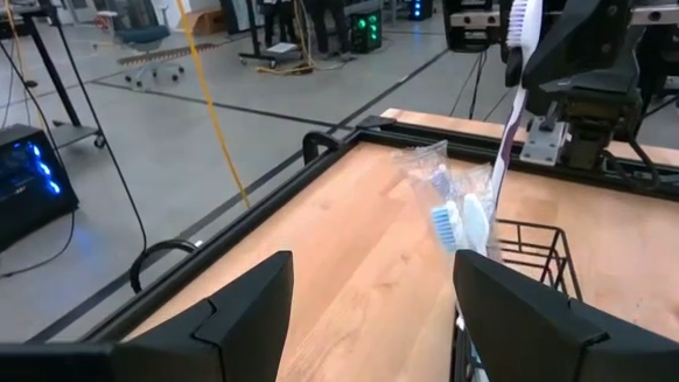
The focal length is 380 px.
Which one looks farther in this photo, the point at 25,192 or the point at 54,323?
the point at 25,192

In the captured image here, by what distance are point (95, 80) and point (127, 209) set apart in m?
3.198

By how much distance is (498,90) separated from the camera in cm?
327.0

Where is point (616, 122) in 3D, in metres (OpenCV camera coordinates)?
(0.374, -0.093, 0.508)

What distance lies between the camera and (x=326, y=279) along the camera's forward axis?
422 millimetres

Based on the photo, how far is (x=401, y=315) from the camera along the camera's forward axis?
0.374 metres

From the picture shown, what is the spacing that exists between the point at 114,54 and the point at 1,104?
2.083 metres

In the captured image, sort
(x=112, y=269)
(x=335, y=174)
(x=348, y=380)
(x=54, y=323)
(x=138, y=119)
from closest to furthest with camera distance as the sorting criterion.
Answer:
(x=348, y=380) → (x=335, y=174) → (x=54, y=323) → (x=112, y=269) → (x=138, y=119)

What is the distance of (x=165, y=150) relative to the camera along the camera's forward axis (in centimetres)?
272.7

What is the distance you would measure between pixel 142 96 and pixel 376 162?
3931mm

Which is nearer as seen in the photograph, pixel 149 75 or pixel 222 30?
pixel 149 75

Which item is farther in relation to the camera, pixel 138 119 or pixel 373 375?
pixel 138 119

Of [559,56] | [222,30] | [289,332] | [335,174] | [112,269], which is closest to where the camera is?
[559,56]

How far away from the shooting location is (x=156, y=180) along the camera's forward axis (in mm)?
2343

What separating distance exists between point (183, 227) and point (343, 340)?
176.3 cm

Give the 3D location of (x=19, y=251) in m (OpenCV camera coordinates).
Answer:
(-1.561, 0.296, 1.800)

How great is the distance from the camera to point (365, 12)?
455.9cm

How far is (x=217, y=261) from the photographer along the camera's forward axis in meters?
0.458

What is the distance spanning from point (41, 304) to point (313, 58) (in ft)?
12.345

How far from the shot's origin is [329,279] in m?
0.422

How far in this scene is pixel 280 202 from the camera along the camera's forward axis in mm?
547

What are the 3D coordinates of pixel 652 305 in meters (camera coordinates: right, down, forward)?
(0.306, 0.112, 0.366)

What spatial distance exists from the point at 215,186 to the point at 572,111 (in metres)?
2.033
